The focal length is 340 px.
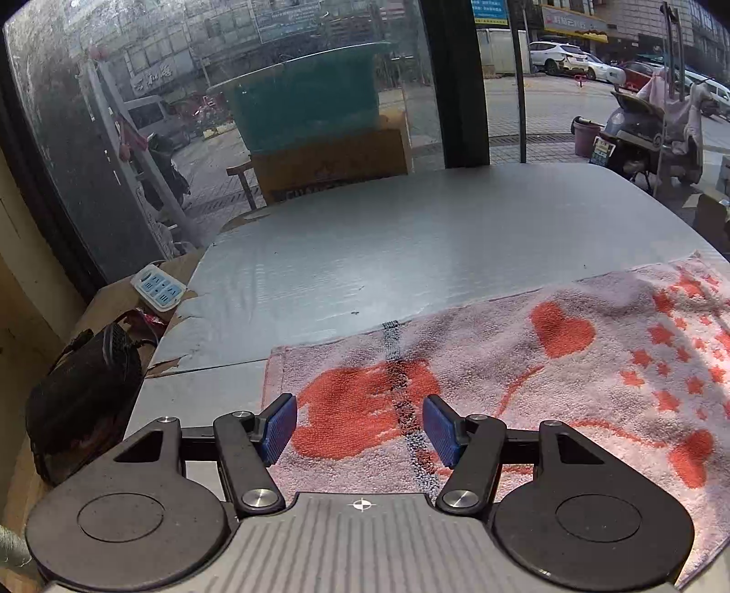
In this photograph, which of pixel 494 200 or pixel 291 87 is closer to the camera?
pixel 494 200

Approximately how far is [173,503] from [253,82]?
0.575m

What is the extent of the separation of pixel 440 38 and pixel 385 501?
0.536 m

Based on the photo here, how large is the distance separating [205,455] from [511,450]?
0.297ft

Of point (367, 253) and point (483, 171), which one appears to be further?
point (483, 171)

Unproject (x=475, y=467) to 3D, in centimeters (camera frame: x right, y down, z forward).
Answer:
(2.7, 3.5, 7.2)

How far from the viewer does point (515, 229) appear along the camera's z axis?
330 mm

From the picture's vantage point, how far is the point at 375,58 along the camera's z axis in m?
0.421

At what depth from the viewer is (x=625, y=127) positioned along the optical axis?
152.7 cm

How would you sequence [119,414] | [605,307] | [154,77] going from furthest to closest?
[154,77] → [119,414] → [605,307]

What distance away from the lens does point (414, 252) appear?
33.1 cm

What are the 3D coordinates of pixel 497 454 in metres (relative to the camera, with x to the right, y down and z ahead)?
(0.035, 0.035, 0.078)

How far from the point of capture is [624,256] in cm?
26.7

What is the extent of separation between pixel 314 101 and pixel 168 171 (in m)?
0.282

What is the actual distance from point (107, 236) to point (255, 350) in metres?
0.519

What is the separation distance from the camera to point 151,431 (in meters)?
0.081

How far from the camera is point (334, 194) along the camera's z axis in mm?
482

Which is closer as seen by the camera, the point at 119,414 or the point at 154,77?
the point at 119,414

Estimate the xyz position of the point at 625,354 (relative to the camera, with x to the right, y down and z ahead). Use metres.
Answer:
(0.193, 0.026, 0.194)

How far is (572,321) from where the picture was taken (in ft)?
0.735

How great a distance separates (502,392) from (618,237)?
0.256 meters

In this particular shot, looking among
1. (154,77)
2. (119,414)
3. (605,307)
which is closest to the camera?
(605,307)

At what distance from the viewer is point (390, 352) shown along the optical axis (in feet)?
0.798
